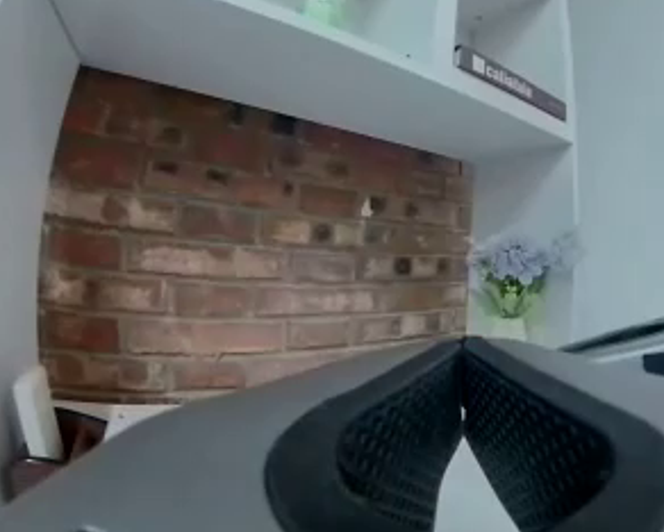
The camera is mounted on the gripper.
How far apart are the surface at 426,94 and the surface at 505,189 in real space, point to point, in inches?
12.3

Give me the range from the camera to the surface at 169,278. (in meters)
0.543

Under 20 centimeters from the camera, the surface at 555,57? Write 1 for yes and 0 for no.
0

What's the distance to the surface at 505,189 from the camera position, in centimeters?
57.1

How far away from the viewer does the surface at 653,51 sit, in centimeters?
47.8

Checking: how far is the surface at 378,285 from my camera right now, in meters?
0.674

